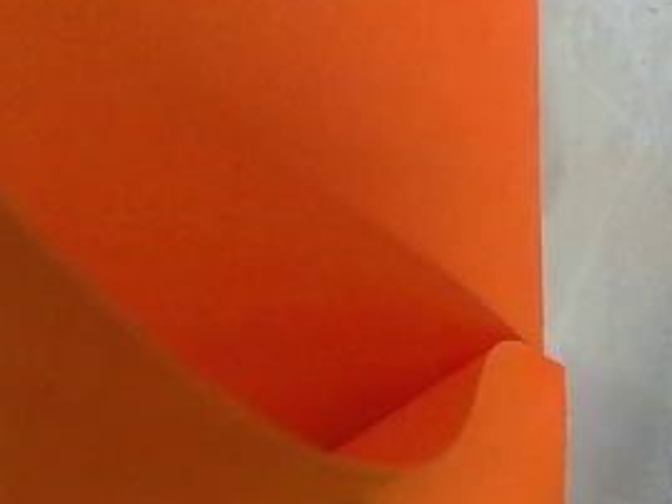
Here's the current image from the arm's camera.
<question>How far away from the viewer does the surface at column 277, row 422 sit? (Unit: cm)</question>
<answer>8.3 centimeters</answer>
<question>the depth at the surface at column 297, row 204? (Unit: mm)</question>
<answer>77 millimeters</answer>
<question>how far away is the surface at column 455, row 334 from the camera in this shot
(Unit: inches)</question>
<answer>3.8 inches</answer>
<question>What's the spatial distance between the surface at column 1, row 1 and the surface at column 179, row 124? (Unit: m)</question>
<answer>0.015 meters</answer>
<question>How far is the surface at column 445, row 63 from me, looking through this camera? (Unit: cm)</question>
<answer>8.3 centimeters</answer>
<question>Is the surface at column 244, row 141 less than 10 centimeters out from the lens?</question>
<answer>yes</answer>
